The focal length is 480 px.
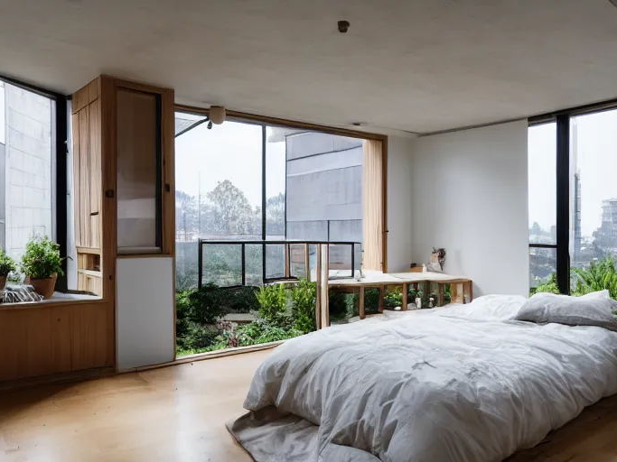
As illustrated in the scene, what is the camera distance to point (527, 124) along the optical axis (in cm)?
523

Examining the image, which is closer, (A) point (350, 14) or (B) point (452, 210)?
(A) point (350, 14)

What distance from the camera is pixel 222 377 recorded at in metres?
4.00

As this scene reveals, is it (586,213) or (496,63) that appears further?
(586,213)

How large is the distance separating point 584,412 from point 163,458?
2618mm

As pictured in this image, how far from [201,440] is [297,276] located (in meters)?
3.10

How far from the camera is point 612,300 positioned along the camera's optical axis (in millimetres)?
3735

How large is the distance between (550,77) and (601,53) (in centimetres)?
54

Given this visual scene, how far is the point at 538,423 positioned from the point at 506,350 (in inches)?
22.0

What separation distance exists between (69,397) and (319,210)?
4999 millimetres

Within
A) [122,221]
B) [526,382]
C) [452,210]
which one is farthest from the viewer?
[452,210]

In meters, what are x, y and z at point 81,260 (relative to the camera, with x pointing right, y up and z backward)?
(-2.08, -0.27, -4.46)

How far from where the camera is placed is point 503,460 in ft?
7.56

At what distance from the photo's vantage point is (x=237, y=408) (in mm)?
3299

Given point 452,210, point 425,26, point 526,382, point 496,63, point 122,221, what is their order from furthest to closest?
point 452,210, point 122,221, point 496,63, point 425,26, point 526,382

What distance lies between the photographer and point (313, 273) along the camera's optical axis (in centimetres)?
560

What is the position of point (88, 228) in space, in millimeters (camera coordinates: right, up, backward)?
(-1920, 20, -4242)

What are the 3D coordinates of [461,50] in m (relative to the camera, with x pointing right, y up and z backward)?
(1.07, 1.27, -3.33)

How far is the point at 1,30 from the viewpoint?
3.05 m

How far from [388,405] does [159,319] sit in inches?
110

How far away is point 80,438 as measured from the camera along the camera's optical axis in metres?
2.82

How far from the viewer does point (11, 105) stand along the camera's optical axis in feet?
13.7

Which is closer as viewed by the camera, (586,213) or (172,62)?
(172,62)
